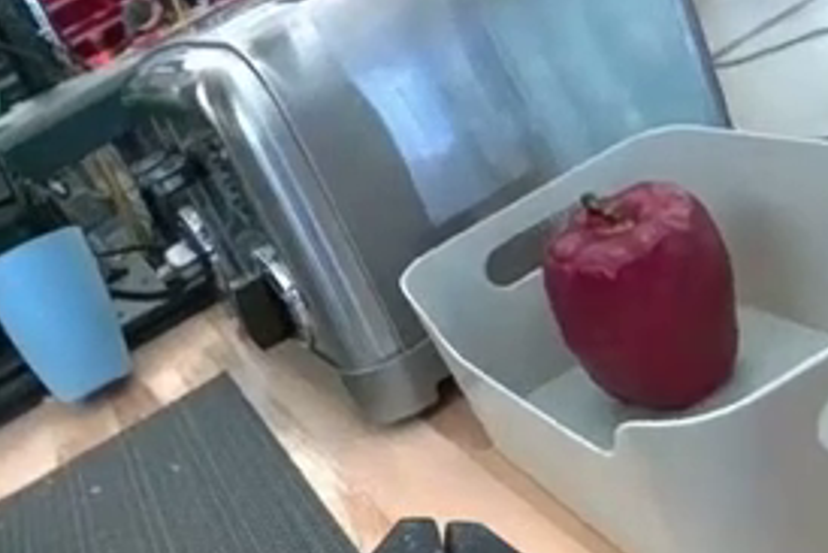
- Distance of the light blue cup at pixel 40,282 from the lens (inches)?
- 25.9 inches
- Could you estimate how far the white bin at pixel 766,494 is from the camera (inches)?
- 9.6 inches
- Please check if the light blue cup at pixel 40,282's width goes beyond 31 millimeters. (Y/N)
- Y
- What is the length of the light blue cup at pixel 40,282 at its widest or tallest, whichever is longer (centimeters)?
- 11.1 centimeters
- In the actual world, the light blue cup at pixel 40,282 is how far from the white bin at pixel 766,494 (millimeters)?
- 530 millimeters
